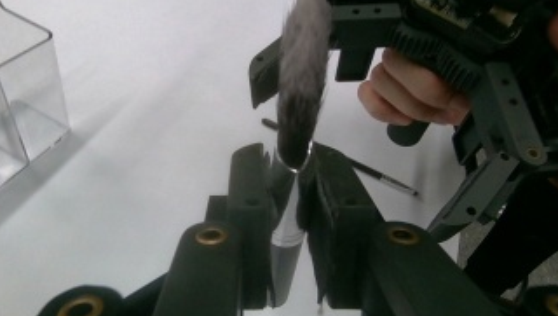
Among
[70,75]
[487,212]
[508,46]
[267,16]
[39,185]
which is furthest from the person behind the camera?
[267,16]

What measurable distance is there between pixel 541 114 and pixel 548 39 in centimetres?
3.5

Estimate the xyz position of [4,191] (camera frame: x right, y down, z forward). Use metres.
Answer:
(-0.180, 0.022, 0.234)

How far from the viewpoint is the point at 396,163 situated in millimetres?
353

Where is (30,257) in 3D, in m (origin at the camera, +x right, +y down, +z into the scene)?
(-0.148, 0.060, 0.215)

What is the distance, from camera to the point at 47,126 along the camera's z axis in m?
0.250

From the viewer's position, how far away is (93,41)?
34.8cm

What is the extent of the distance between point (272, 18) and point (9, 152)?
32.7cm

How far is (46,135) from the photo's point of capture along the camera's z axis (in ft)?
0.825

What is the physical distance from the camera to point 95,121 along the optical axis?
0.950 feet

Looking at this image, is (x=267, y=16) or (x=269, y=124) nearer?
(x=269, y=124)

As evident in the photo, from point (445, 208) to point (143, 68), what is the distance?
0.292 metres

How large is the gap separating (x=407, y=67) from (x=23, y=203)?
0.248m

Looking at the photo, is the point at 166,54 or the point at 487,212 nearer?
the point at 487,212

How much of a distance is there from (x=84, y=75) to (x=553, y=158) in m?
0.328

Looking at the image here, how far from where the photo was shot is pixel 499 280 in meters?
0.514

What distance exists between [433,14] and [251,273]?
0.155 meters

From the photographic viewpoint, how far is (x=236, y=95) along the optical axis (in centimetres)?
35.3

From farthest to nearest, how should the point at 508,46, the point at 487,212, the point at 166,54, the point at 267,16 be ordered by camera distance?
the point at 267,16, the point at 166,54, the point at 508,46, the point at 487,212

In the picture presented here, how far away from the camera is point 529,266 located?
0.489m

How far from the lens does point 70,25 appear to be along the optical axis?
35.3cm

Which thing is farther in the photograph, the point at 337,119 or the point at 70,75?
the point at 337,119

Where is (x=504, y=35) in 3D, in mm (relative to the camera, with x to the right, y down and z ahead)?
(95, -52, 167)
